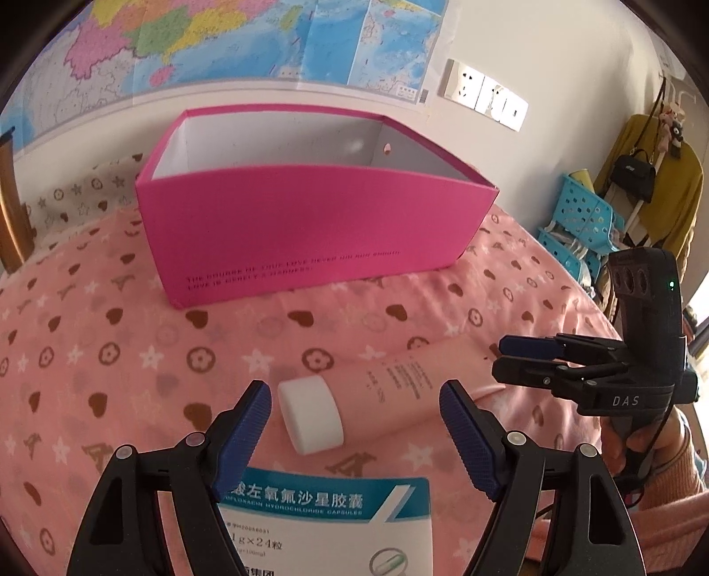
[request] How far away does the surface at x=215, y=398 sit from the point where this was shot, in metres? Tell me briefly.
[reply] Roughly 0.144 metres from the viewpoint.
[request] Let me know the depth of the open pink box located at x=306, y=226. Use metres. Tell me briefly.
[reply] About 0.173 metres.
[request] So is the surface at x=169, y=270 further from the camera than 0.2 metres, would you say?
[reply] no
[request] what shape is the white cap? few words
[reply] Short round cylinder
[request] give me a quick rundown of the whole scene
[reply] A pink tube with a white cap lies on a pink patterned cloth, with an open magenta box behind it and a teal and white medicine box in front. A hand at the right holds a second black gripper marked DAS near the end of the tube. In the background there's a map and power sockets on the wall, plus blue baskets and hanging clothes on the right.
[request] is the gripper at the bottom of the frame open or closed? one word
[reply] Open
